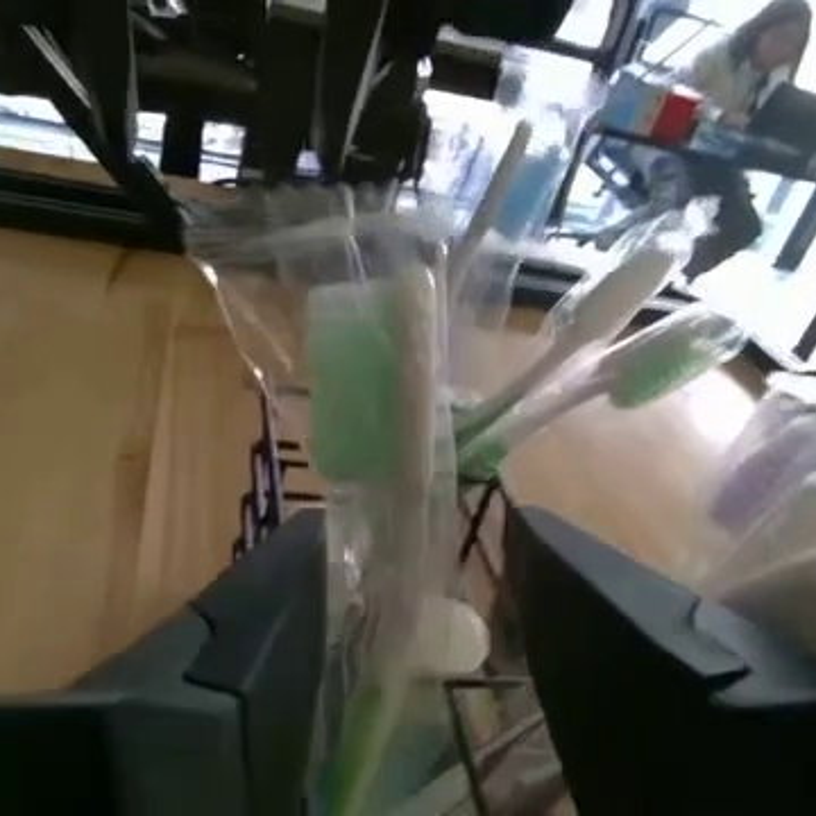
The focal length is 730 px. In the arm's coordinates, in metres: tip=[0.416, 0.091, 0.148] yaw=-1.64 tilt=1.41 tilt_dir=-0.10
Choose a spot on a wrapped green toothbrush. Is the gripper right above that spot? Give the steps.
Wrapped green toothbrush: at (368, 431)
Spot straight below the gripper: (430, 531)
Gap right in the image ≈ -0.012 m
Gap up in the image ≈ 0.003 m
Image right, in the arm's axes = (cos(yaw), sin(yaw)) = (cos(-1.64), sin(-1.64)) = (-0.069, -0.998)
Image up, in the arm's axes = (-sin(yaw), cos(yaw)) = (0.998, -0.069)
Move = gap right × image right + gap up × image up = -0.012 × (-0.069, -0.998) + 0.003 × (0.998, -0.069) = (0.004, 0.012) m
Goal = tip + move = (0.416, 0.091) + (0.004, 0.012) = (0.420, 0.103) m
Distance to move = √(0.004² + 0.012²) = 0.013 m
Lined up (within 0.02 m)? 0.013 < 0.02, so yes
